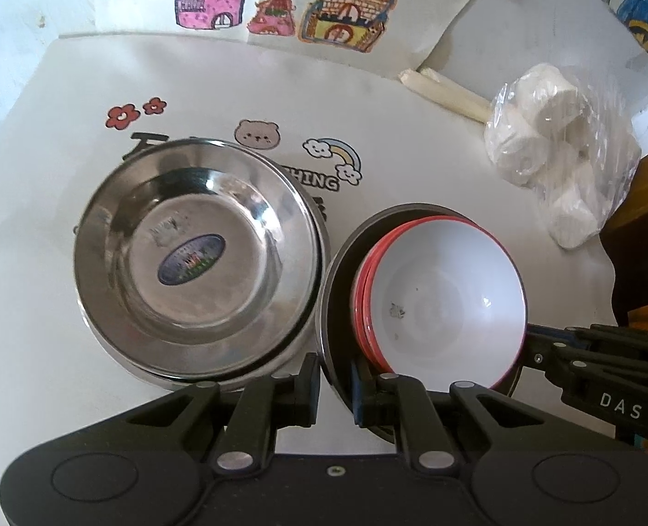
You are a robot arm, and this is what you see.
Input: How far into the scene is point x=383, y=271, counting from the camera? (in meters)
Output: About 0.154 meters from the camera.
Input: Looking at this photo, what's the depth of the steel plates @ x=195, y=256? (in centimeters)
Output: Around 22.5 centimeters.
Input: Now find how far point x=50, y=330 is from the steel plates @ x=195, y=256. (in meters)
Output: approx 0.123 meters
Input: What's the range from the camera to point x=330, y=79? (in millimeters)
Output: Point x=330, y=79 sits about 334 millimeters away.
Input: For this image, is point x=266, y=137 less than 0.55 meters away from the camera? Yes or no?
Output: Yes
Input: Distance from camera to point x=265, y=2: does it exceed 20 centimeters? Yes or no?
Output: Yes
